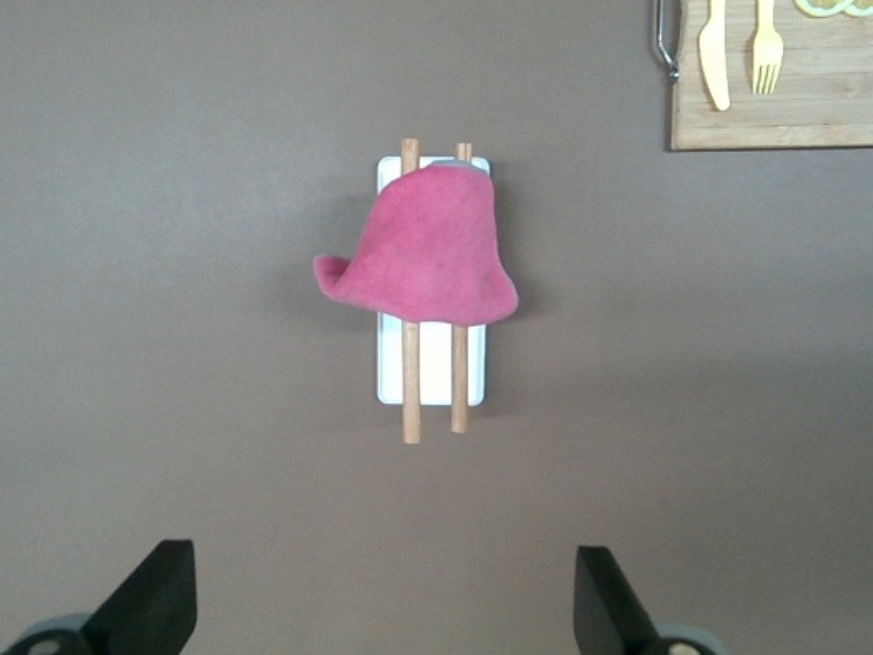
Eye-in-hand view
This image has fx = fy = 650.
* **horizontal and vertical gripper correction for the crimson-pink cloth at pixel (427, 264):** 0.4 in right, then 3.5 in up
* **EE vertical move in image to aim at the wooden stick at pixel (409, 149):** up
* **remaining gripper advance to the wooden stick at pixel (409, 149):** 13.9 in
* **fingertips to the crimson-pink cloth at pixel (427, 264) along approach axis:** 13.7 in
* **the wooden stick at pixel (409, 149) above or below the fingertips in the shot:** above
